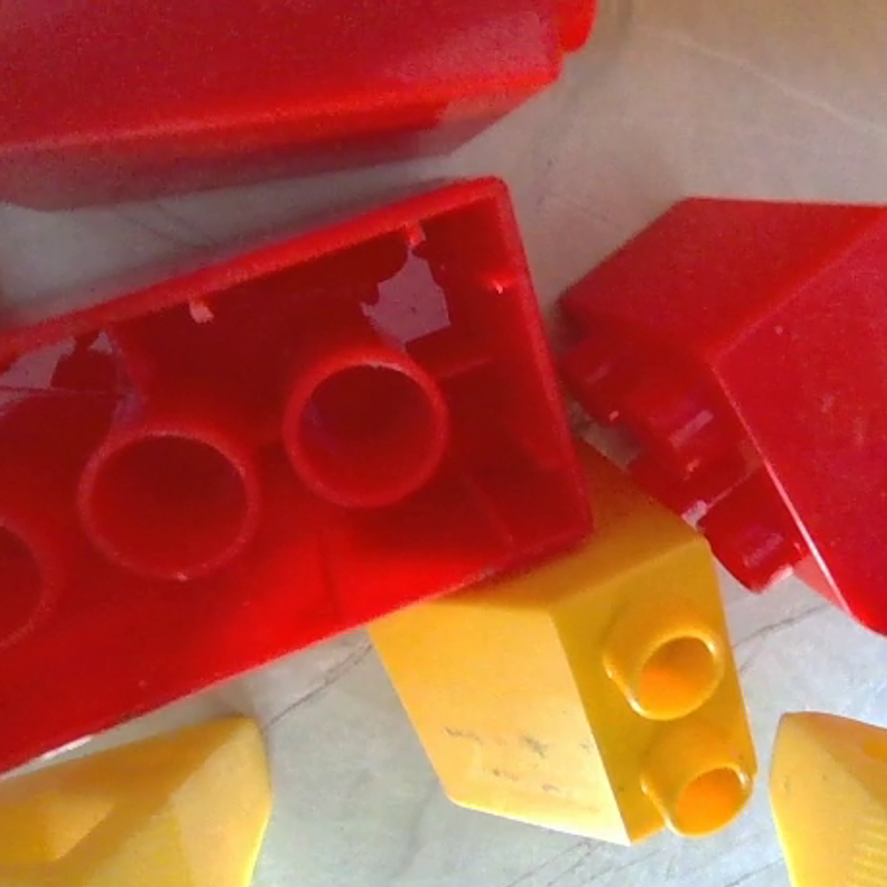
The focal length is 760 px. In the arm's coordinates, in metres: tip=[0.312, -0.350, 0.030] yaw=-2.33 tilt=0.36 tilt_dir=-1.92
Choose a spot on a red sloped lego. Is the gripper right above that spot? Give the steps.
Red sloped lego: at (814, 406)
Spot straight below the gripper: (519, 753)
Offset right in the image ≈ 0.017 m
Offset up in the image ≈ 0.047 m
Image right, in the arm's axes = (cos(yaw), sin(yaw)) = (cos(-2.33), sin(-2.33)) = (-0.688, -0.725)
Image up, in the arm's axes = (-sin(yaw), cos(yaw)) = (0.725, -0.688)
Move = offset right * image right + offset up * image up = 0.017 * (-0.688, -0.725) + 0.047 * (0.725, -0.688) = (0.022, -0.045) m
Target = tip + move = (0.312, -0.350) + (0.022, -0.045) = (0.334, -0.395) m
Length of the move = sqrt(0.022^2 + (-0.045)^2) = 0.050 m
Lined up (within 0.02 m)? 0.050 >= 0.02, so no
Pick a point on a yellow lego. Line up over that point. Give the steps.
Yellow lego: at (572, 686)
Spot straight below the gripper: (519, 753)
Offset right in the image ≈ -0.002 m
Offset up in the image ≈ 0.023 m
Image right, in the arm's axes = (cos(yaw), sin(yaw)) = (cos(-2.33), sin(-2.33)) = (-0.688, -0.725)
Image up, in the arm's axes = (-sin(yaw), cos(yaw)) = (0.725, -0.688)
Move = offset right * image right + offset up * image up = -0.002 * (-0.688, -0.725) + 0.023 * (0.725, -0.688) = (0.018, -0.014) m
Target = tip + move = (0.312, -0.350) + (0.018, -0.014) = (0.330, -0.364) m
Length of the move = sqrt(0.018^2 + (-0.014)^2) = 0.023 m
Lined up to begin with (within 0.02 m)? 0.023 >= 0.02, so no
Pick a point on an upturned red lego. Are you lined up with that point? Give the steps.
Upturned red lego: at (254, 464)
Spot straight below the gripper: (519, 753)
Offset right in the image ≈ -0.026 m
Offset up in the image ≈ 0.045 m
Image right, in the arm's axes = (cos(yaw), sin(yaw)) = (cos(-2.33), sin(-2.33)) = (-0.688, -0.725)
Image up, in the arm's axes = (-sin(yaw), cos(yaw)) = (0.725, -0.688)
Move = offset right * image right + offset up * image up = -0.026 * (-0.688, -0.725) + 0.045 * (0.725, -0.688) = (0.051, -0.012) m
Target = tip + move = (0.312, -0.350) + (0.051, -0.012) = (0.363, -0.362) m
Length of the move = sqrt(0.051^2 + (-0.012)^2) = 0.052 m
Lined up (within 0.02 m)? 0.052 >= 0.02, so no
